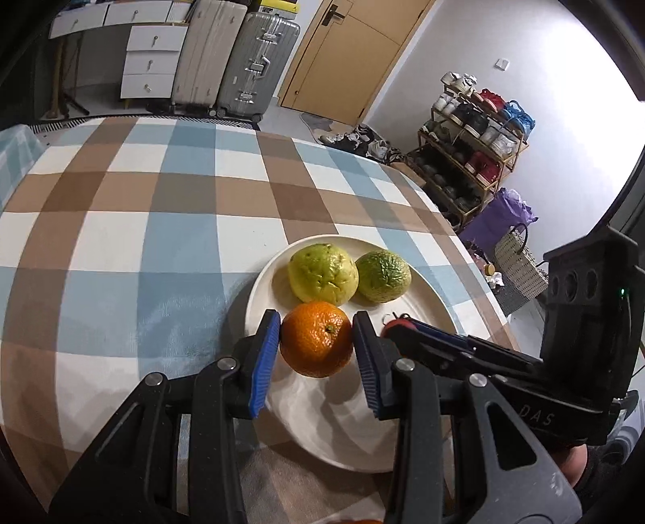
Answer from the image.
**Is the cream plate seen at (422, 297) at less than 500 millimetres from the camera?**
yes

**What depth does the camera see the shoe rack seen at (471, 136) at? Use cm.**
That's 125.8 centimetres.

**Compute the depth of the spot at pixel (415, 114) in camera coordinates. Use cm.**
193.0 centimetres, roughly.

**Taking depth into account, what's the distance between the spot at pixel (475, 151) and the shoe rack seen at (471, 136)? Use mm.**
Around 101 millimetres.

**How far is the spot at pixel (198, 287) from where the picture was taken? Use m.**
Estimated at 0.170 metres.

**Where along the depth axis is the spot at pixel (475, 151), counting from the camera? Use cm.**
129.0 centimetres or so.

